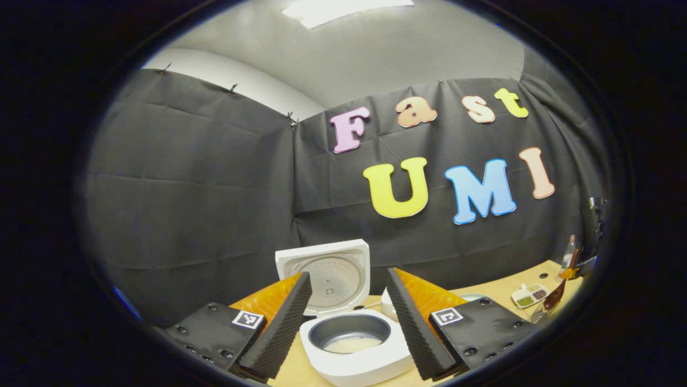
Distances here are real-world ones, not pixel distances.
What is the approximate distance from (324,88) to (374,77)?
89.1 centimetres

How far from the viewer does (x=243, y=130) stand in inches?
36.57

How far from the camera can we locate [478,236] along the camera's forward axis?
61.4cm

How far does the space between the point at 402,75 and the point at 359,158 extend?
228.0 centimetres

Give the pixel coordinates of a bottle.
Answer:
(568, 252)

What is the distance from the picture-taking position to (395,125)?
940 mm

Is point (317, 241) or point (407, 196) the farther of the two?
point (317, 241)

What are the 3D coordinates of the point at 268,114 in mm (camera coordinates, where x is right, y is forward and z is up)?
(-590, 1155, 704)

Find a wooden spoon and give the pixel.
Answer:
[554,296]

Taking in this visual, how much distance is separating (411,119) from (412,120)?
12 mm

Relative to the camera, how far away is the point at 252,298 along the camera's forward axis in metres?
0.084

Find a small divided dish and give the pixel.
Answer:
(530, 295)

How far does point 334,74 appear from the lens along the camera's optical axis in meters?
2.170

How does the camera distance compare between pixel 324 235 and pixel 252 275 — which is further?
pixel 324 235

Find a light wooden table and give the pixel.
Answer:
(501, 295)

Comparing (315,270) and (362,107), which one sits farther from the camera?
(362,107)

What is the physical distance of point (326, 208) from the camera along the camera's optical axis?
107.3cm

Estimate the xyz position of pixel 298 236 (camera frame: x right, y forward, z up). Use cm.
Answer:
(-31.0, 116.0, -33.8)

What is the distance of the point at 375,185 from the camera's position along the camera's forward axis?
0.925m

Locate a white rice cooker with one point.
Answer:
[356, 355]

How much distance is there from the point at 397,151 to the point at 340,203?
47.3 cm

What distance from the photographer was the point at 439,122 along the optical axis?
31.15 inches
